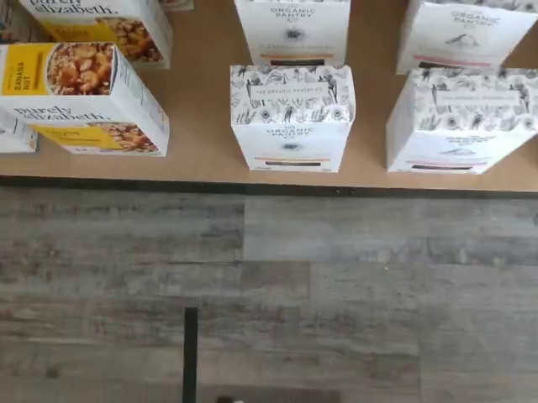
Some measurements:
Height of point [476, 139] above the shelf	0.157 metres.
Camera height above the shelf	0.659 metres.
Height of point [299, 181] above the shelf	0.000 metres.
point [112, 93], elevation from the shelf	0.199 metres.
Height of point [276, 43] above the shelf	0.095 metres.
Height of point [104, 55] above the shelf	0.202 metres.
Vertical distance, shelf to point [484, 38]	0.123 metres.
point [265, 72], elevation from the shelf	0.187 metres.
